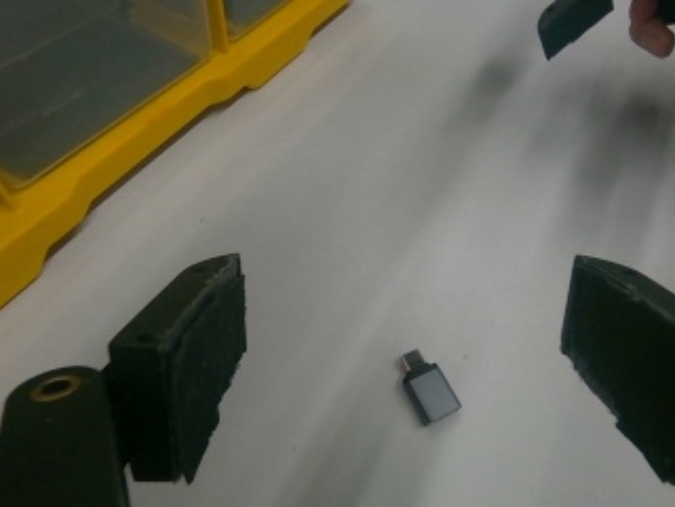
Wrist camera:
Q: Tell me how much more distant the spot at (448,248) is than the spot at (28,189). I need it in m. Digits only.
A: 0.034
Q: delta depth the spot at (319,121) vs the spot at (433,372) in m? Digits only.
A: 0.086
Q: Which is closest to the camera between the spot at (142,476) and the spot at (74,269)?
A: spot at (142,476)
